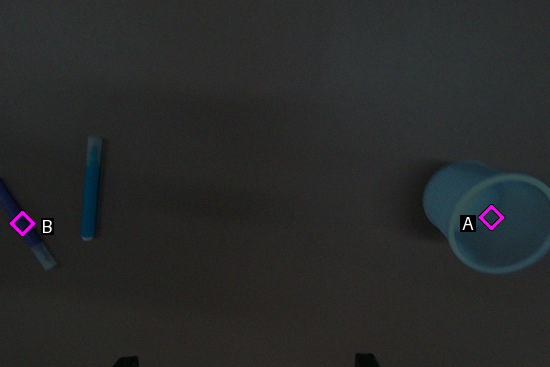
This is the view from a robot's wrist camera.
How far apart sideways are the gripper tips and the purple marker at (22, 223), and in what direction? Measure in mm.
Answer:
left 307 millimetres
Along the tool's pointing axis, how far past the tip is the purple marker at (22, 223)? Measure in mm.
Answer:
307 millimetres
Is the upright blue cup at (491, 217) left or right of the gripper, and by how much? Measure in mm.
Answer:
right 252 millimetres
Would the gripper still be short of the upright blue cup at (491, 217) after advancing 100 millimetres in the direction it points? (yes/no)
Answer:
yes
